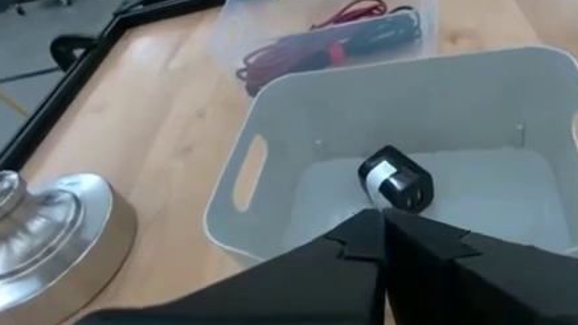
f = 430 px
Find the depth of the spot at (242, 231). Measure in m. No need to be exact. Answer in JSON.

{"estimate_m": 0.26}

Does the spot at (570, 148) lie farther from the camera than the spot at (4, 12)? Answer in JSON.

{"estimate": false}

Need to know how much deeper the spot at (292, 27) is than the spot at (410, 171). Measure in m. No need to be exact. Answer in JSON.

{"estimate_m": 0.24}

